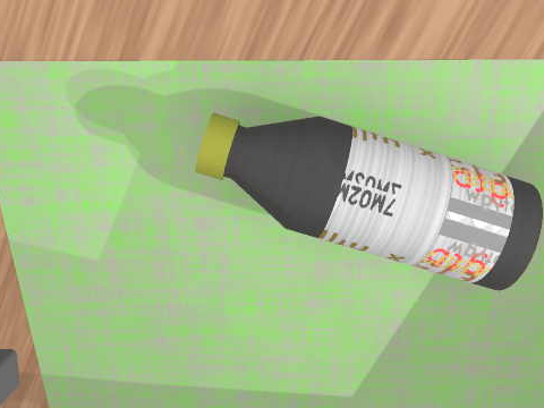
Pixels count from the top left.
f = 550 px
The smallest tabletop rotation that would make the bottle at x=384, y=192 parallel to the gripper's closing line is 17°.
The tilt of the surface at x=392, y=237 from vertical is 74°.
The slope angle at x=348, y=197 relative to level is 10°.
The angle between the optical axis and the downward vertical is 23°.
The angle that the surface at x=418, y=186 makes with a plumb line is 52°.
